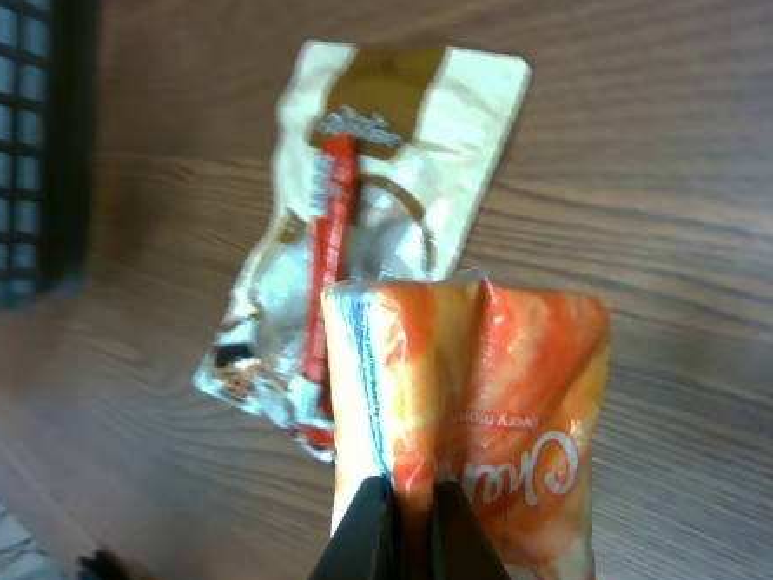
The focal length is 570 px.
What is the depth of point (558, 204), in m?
0.250
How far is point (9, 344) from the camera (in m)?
0.641
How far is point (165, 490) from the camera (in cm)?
45.2
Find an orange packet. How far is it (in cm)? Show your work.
Position in the image: (469, 360)
Endpoints: (335, 439), (590, 452)
Span in the image = √((590 - 335)² + (452 - 439)²) = 255 px
True span ≈ 4.8 cm
Distance = focal length × true span / span in the image = 570 × 4.8 / 255 = 10.7 cm
